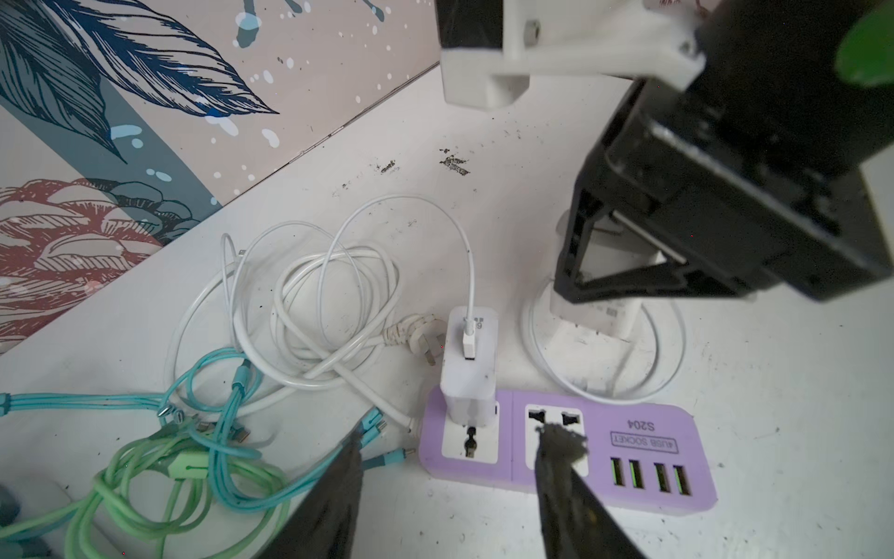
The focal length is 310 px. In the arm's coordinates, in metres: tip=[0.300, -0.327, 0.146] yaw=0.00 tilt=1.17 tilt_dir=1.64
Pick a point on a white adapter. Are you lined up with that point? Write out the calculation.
White adapter: pixel (467, 375)
Going straight down, the gripper lands at: (474, 506)
Offset right in the picture ≈ 0.005 m (as if seen from straight overhead; perspective puts the point's pixel left of the landing spot)
Offset up in the picture ≈ 0.045 m
Picture right, in the arm's axes = (cos(yaw), sin(yaw)) = (cos(0.00), sin(0.00)) = (1.000, 0.000)
Picture up, in the arm's axes = (-sin(yaw), cos(yaw)) = (0.000, 1.000)
Move = offset right · picture right + offset up · picture up = 0.005 · (1.000, 0.000) + 0.045 · (0.000, 1.000) = (0.005, 0.045) m
Target = tip + move = (0.300, -0.327) + (0.005, 0.045) = (0.305, -0.282) m
Length of the move = √(0.005² + 0.045²) = 0.045 m
Lined up (within 0.02 m)? 0.045 ≥ 0.02, so no
